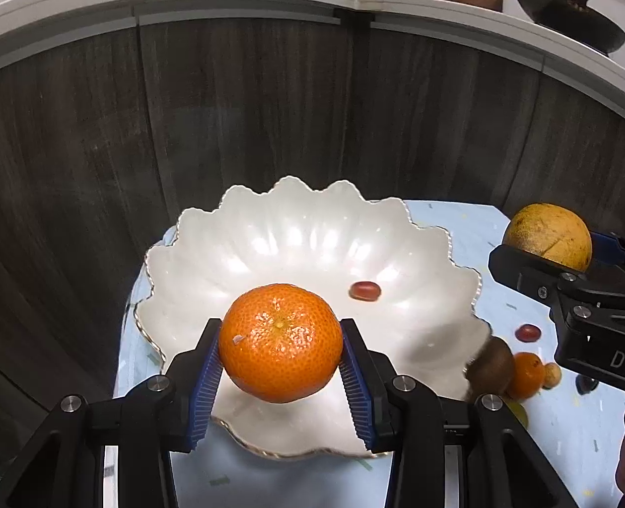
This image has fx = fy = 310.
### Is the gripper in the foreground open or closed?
Its jaws are partly open, closed around an orange fruit.

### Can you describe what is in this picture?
A black gripper holds an orange citrus fruit over a white scalloped bowl with a small red fruit in it, on a pale blue surface with more fruit to the right, some of it by a second black gripper.

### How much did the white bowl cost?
Can't tell from the photo.

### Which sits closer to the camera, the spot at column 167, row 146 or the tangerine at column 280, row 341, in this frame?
The tangerine at column 280, row 341.

